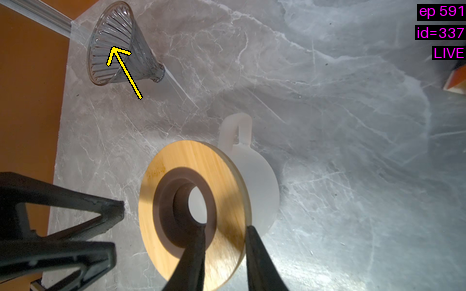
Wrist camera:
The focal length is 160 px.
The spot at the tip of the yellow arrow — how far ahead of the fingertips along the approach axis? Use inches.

8.9

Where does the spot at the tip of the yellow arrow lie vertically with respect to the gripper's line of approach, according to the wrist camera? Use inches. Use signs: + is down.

-3.7

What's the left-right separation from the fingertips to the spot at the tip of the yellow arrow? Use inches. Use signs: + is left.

6.8

